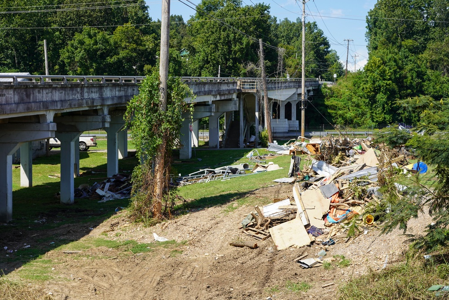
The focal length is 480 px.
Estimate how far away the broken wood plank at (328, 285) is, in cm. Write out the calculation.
Edges: (321, 286), (334, 283)
True span ≈ 33.2 cm
Span in pixels = sqrt((334 - 321)^2 + (286 - 283)^2) = 13 px
Distance from the camera = focal length * true span / span in pixels = 480 * 33.2 / 13 = 1225.8 cm
